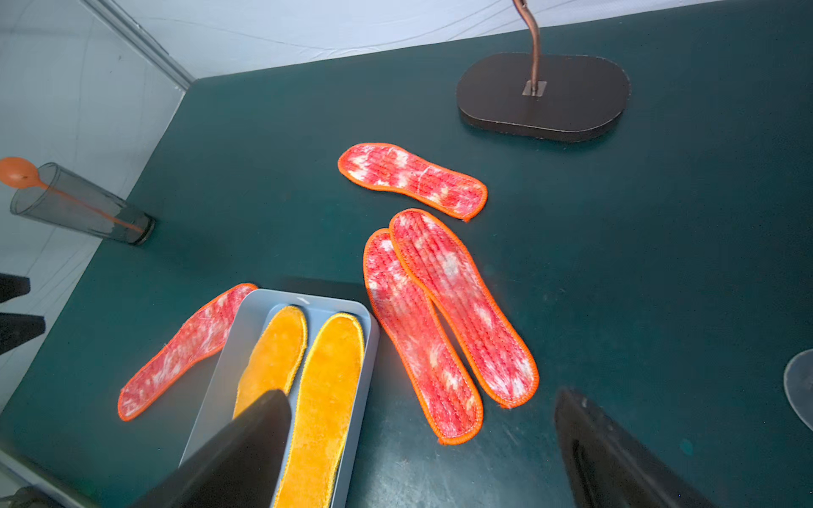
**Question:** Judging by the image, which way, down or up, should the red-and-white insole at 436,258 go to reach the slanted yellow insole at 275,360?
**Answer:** Down.

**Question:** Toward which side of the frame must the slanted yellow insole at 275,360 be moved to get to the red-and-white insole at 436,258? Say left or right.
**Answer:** Right.

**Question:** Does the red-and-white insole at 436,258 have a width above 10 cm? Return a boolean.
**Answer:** False

